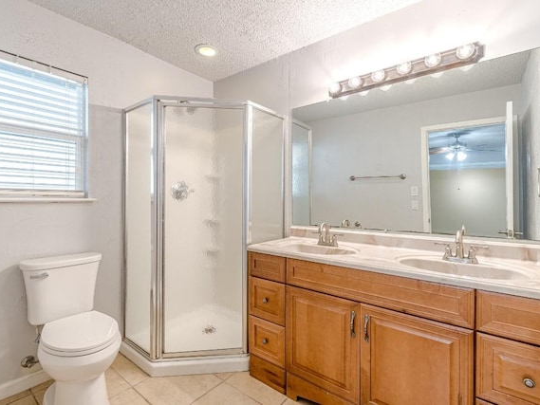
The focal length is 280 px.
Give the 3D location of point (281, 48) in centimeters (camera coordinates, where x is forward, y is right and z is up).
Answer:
(227, 9, 125)

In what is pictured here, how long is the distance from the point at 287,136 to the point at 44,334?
2.04m

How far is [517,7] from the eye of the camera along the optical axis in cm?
149

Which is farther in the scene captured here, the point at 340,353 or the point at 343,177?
the point at 343,177

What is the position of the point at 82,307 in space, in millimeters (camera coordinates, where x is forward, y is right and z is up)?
(1735, -1195, -669)

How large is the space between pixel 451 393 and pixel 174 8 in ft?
8.23

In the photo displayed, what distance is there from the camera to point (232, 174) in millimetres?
2054

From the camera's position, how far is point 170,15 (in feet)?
6.04

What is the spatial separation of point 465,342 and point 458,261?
0.49 m

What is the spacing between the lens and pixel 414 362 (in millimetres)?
1240

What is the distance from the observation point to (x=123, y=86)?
7.05ft

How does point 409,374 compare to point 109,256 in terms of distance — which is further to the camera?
point 109,256

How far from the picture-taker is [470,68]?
163 cm

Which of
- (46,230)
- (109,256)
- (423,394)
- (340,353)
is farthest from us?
(109,256)

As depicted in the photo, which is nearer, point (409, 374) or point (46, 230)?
point (409, 374)

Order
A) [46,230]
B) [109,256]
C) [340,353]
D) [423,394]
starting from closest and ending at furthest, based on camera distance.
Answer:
[423,394], [340,353], [46,230], [109,256]

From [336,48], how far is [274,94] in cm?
60

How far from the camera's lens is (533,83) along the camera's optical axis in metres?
1.48

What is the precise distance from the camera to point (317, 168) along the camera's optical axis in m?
2.22

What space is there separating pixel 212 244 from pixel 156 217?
0.44 metres

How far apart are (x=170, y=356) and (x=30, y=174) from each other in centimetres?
149

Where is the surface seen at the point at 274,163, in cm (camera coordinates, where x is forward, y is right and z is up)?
(228, 4, 32)

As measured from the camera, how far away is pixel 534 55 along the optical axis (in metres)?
1.47
